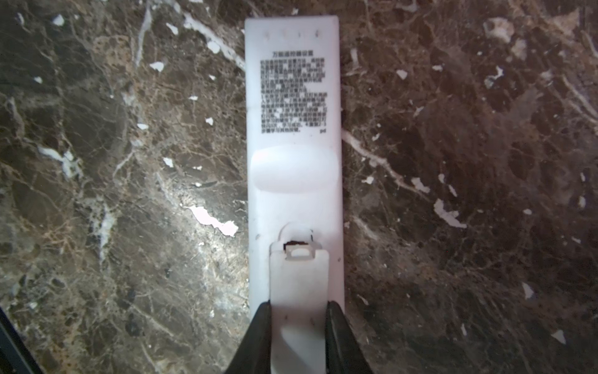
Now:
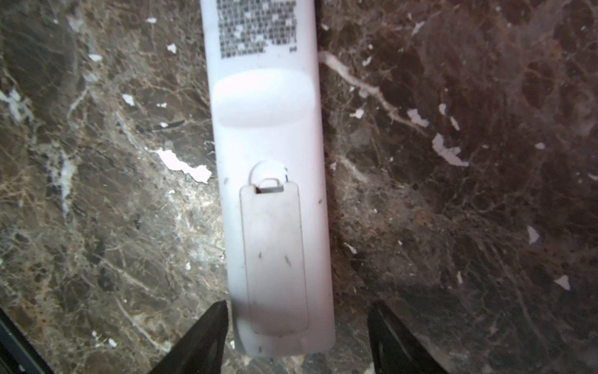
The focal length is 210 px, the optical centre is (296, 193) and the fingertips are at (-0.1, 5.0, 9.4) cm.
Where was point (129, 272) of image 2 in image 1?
[156, 318]
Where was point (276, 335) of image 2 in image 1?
out of view
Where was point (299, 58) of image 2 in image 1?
[328, 138]
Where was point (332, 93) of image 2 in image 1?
[346, 162]
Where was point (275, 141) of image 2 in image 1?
[303, 205]
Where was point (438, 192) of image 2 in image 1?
[441, 250]
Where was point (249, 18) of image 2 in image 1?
[288, 103]
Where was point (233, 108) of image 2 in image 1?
[269, 175]
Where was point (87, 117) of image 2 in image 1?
[131, 176]
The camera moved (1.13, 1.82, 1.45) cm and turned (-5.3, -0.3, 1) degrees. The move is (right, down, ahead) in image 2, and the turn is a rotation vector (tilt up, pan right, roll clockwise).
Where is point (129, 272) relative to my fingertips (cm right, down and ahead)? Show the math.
Same point in image 1: (156, 318)
Lens distortion: small
Without the rotation = (156, 318) rotated by (5.3, 0.3, -1) degrees = (166, 295)
Shift in x = 166 − 129 = 37 px
Pixels from centre = 166 − 296 = -130 px
Depth = (focal length × move right − pixels from centre × move ahead) ÷ shift = (210 × 1.13 − (-130) × 1.45) ÷ 37 = (237.3 − (-188.5)) ÷ 37 = 425.8 ÷ 37 = 11.5 cm
Right of the camera ≈ -9.2 cm
Down from the camera ≈ 4.0 cm
Offset = (right, down, depth) − fingertips = (-9.2, 4.0, 11.5) − (-0.1, 5.0, 9.4) = (-9.1, -1.0, 2.1) cm
Between the fingers? no
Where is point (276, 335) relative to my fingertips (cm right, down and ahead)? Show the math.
Same point in image 1: out of view, so can't triangulate
Depth ≈ 9.1 cm
Right of the camera ≈ -0.9 cm
Down from the camera ≈ 5.7 cm
Offset = (right, down, depth) − fingertips = (-0.9, 5.7, 9.1) − (-0.1, 5.0, 9.4) = (-0.8, 0.7, -0.3) cm
Between the fingers? yes
